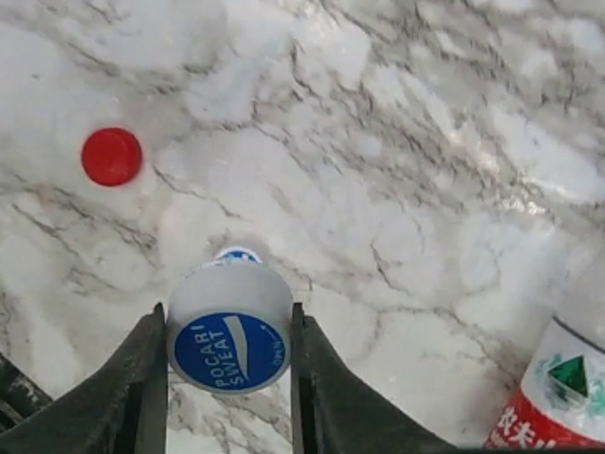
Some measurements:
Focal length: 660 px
If I stand where the camera is, which way do I move my hand to go from the red label at pixel 521,427 to the red cap at pixel 111,155, right or left? Answer: left
Answer false or true: the red label at pixel 521,427 is to the right of the red cap at pixel 111,155. Answer: true
